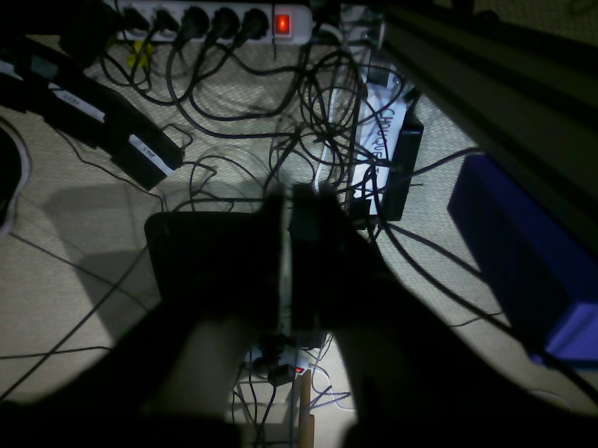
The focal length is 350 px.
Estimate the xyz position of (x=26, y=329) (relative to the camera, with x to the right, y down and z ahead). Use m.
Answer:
(-0.801, 0.310, 1.017)

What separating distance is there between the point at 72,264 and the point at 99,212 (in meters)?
0.193

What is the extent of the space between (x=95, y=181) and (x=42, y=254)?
0.891 ft

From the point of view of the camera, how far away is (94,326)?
1.000 metres

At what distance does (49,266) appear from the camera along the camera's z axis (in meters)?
0.880

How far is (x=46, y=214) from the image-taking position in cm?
81.0

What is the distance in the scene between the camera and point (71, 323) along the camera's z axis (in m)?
0.990

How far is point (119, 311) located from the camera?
965 mm

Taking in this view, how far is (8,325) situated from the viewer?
39.79 inches

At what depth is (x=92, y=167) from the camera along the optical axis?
0.743 meters

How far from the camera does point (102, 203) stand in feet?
2.597

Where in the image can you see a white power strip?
(212, 21)

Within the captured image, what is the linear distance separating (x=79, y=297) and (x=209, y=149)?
0.571 meters

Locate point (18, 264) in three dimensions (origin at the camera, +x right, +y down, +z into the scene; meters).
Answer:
(-0.710, 0.102, 0.880)

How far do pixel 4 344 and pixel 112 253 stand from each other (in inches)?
22.28
